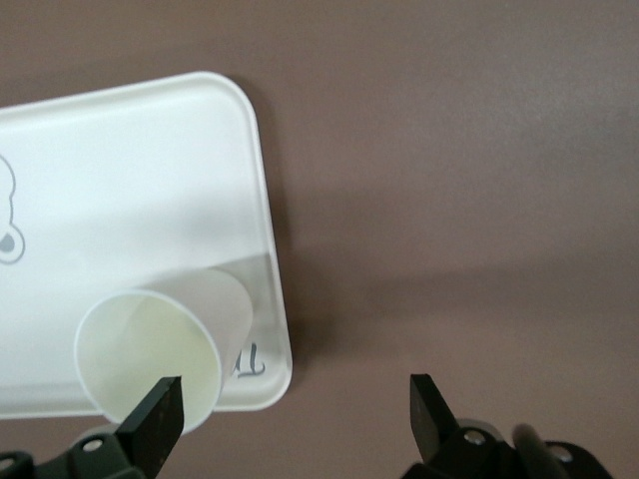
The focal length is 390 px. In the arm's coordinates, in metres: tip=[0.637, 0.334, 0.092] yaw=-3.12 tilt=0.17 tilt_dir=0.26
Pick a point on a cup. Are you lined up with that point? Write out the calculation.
Cup: pixel (183, 324)
Going straight down, the gripper lands at: (328, 308)
Gap right in the picture ≈ -0.099 m
Gap up in the picture ≈ -0.012 m
Picture right, in the arm's axes = (cos(yaw), sin(yaw)) = (cos(-3.12), sin(-3.12)) = (-1.000, -0.022)
Picture up, in the arm's axes = (-sin(yaw), cos(yaw)) = (0.022, -1.000)
Move = gap right * picture right + gap up * picture up = -0.099 * (-1.000, -0.022) + (-0.012) * (0.022, -1.000) = (0.099, 0.014) m
New position = tip + move = (0.637, 0.334) + (0.099, 0.014) = (0.736, 0.348) m
Length of the move = sqrt(0.099^2 + 0.014^2) = 0.100 m
Lined up (within 0.02 m)? 0.100 >= 0.02, so no
